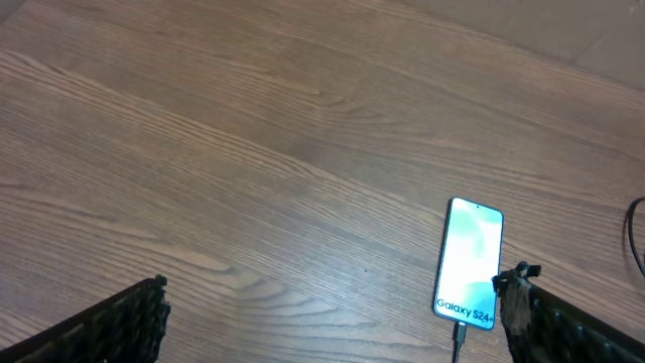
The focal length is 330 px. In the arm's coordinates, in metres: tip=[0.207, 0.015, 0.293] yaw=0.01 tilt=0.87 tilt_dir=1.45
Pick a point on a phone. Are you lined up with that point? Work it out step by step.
Phone: at (465, 295)
Where the gripper would land if lowered straight down: (282, 314)
Gap right in the picture ~ 0.222 m
Gap up in the picture ~ 0.023 m
Picture right, in the arm's axes = (cos(yaw), sin(yaw)) = (cos(0.01), sin(0.01)) = (1.000, 0.010)
Picture up, in the arm's axes = (-sin(yaw), cos(yaw)) = (-0.010, 1.000)
Move = gap right * picture right + gap up * picture up = 0.222 * (1.000, 0.010) + 0.023 * (-0.010, 1.000) = (0.222, 0.025) m
Goal = tip + move = (0.207, 0.015) + (0.222, 0.025) = (0.429, 0.040) m
Distance to move = sqrt(0.222**2 + 0.025**2) = 0.223 m
Lined up (within 0.02 m)? 0.223 >= 0.02, so no
